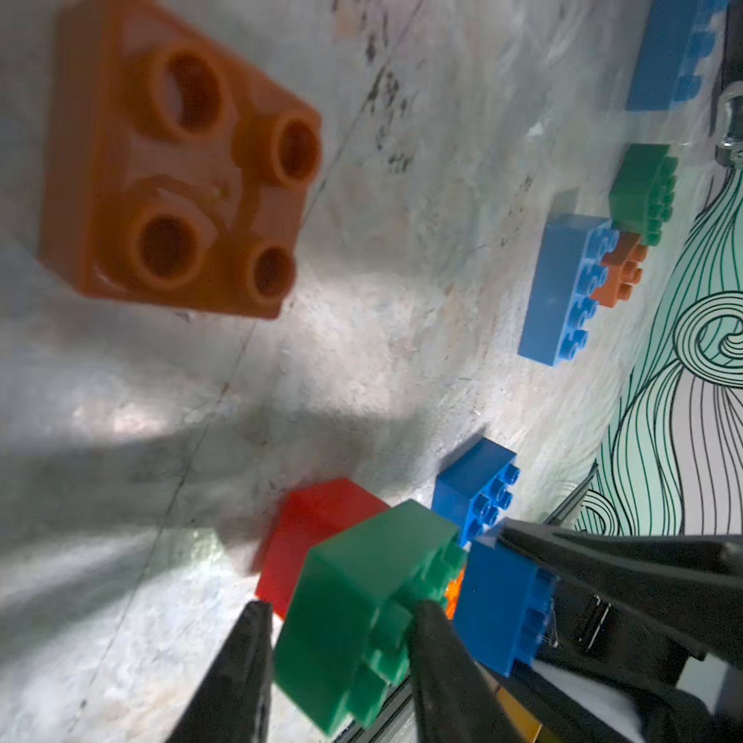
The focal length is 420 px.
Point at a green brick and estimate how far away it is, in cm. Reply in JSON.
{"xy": [392, 563], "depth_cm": 10.0}
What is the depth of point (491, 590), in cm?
13.2
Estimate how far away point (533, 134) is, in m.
0.16
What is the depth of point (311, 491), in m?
0.13
